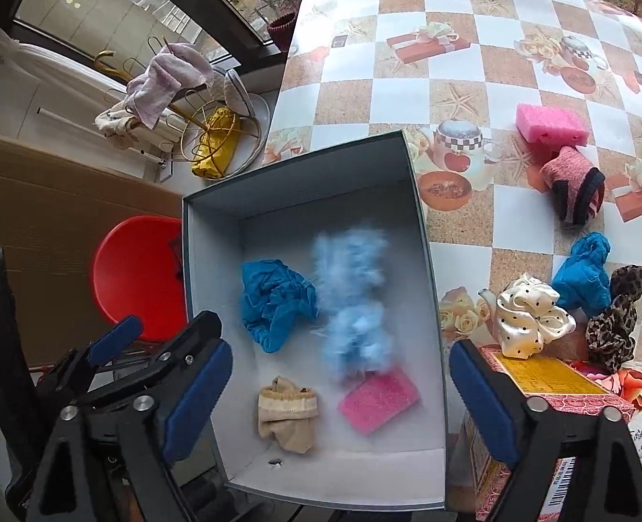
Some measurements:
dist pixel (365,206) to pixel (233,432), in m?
0.263m
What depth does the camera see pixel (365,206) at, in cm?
28.6cm
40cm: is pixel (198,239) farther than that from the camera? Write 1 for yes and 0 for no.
0
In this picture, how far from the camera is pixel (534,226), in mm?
225mm
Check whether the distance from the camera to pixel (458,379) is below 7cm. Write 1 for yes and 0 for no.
0
